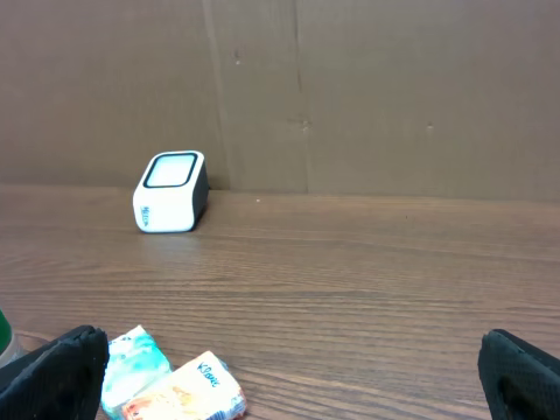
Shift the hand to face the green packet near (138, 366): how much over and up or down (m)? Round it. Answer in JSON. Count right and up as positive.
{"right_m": -0.13, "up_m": -0.16}

